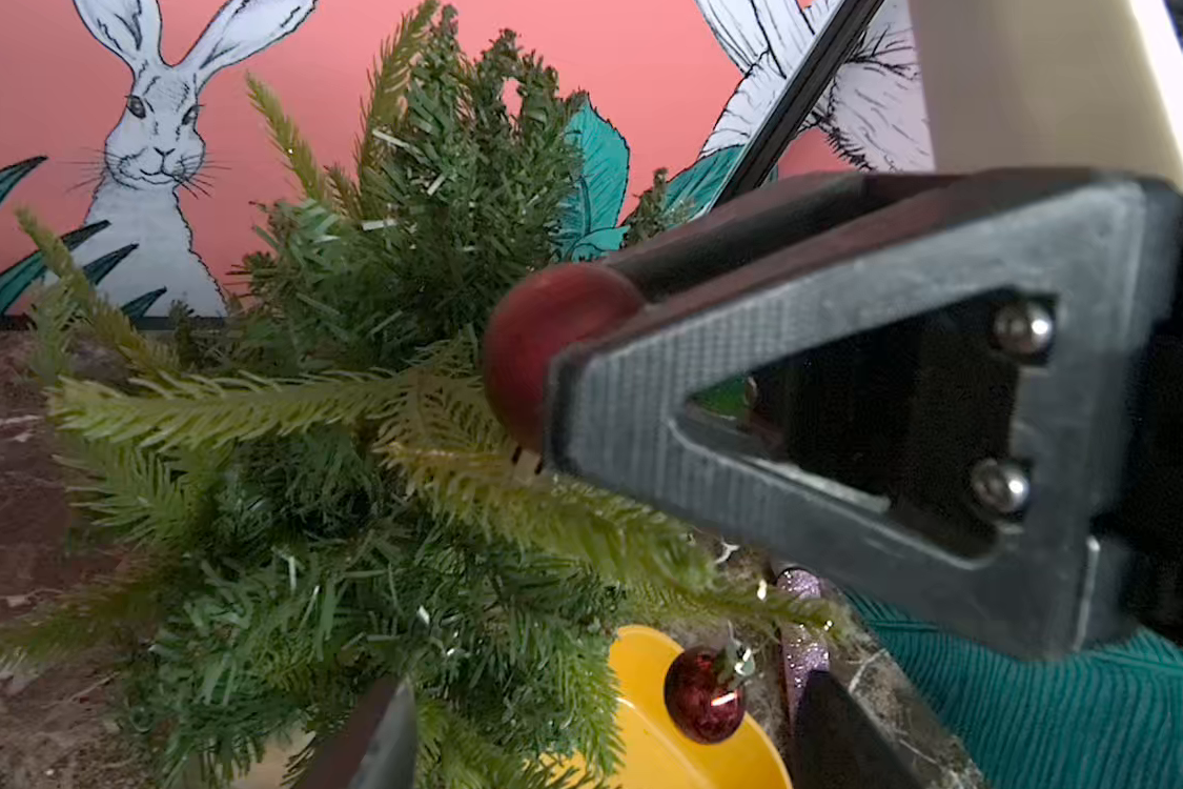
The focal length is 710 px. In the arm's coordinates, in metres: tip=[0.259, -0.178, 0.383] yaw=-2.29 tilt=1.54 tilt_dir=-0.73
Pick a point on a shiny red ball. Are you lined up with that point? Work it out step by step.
Shiny red ball: pixel (572, 301)
Going straight down, the gripper lands: below the image
Error right in the image ~ -0.025 m
Error up in the image ~ 0.025 m
Image right, in the arm's axes = (cos(yaw), sin(yaw)) = (cos(-2.29), sin(-2.29)) = (-0.659, -0.752)
Image up, in the arm's axes = (-sin(yaw), cos(yaw)) = (0.752, -0.659)
Move = error right * image right + error up * image up = -0.025 * (-0.659, -0.752) + 0.025 * (0.752, -0.659) = (0.035, 0.002) m
New position = tip + move = (0.259, -0.178) + (0.035, 0.002) = (0.294, -0.176) m
Distance to move = sqrt(0.035**2 + 0.002**2) = 0.035 m
Lined up (within 0.02 m)? 0.035 >= 0.02, so no
